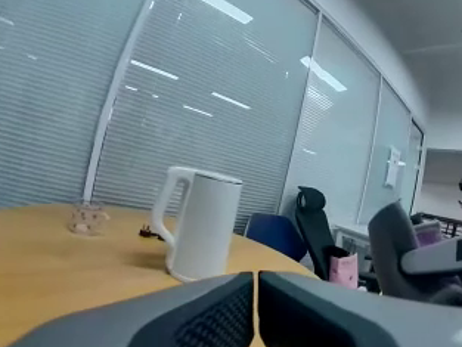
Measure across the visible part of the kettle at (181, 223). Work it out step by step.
True size ≈ 18.6 cm
Edges: (151, 217), (232, 233)
Apparent size = √((232 - 151)² + (233 - 217)²) = 83 px
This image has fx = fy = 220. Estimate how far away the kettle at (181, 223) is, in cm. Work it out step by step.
Distance = focal length · true size / apparent size = 220 · 18.6 / 83 = 49.3 cm
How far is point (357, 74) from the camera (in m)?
1.92
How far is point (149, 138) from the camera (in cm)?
94.8
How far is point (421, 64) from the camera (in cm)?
299.6
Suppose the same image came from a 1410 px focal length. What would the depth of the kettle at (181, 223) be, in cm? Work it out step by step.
Distance = focal length · true size / apparent size = 1410 · 18.6 / 83 = 316.0 cm
